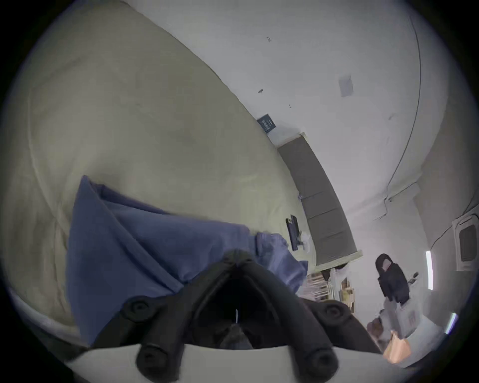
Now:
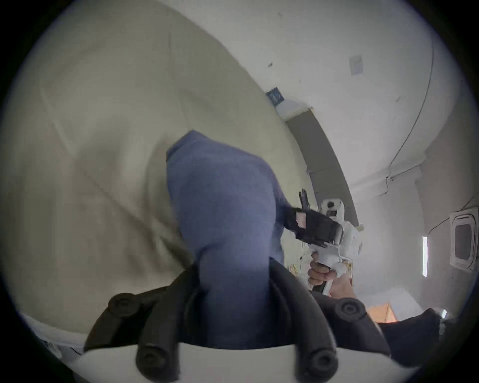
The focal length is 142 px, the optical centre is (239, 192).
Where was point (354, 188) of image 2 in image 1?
[352, 214]
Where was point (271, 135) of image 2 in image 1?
[251, 157]
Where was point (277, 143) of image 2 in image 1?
[259, 166]
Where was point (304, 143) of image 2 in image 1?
[295, 169]
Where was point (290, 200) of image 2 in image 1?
[270, 227]
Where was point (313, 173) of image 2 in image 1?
[306, 199]
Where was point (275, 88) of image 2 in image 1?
[266, 115]
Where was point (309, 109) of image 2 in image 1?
[301, 135]
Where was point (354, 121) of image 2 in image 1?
[348, 144]
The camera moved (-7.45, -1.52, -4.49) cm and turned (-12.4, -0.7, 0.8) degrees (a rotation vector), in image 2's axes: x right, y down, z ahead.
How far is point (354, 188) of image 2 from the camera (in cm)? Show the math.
In image 1: (352, 214)
Lens distortion: too large to triangulate
Estimated depth ≈ 412.2 cm
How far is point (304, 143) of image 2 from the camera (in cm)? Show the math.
In image 1: (295, 169)
Lens distortion: too large to triangulate
Estimated depth ≈ 109.2 cm
